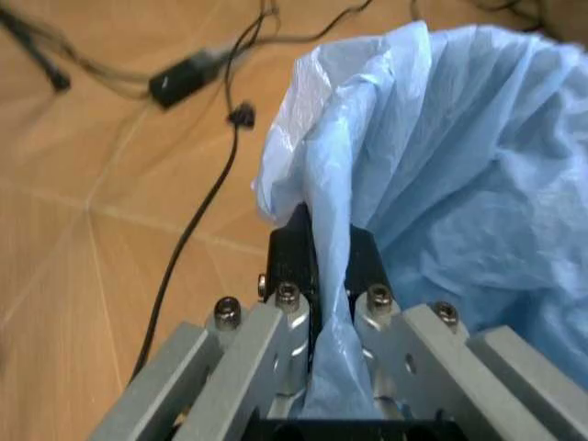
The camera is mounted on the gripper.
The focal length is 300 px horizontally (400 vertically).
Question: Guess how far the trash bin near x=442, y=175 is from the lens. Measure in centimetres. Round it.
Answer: 16 cm.

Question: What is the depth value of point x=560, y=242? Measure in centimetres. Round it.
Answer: 14 cm.

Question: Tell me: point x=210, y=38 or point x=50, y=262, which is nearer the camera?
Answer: Point x=50, y=262.

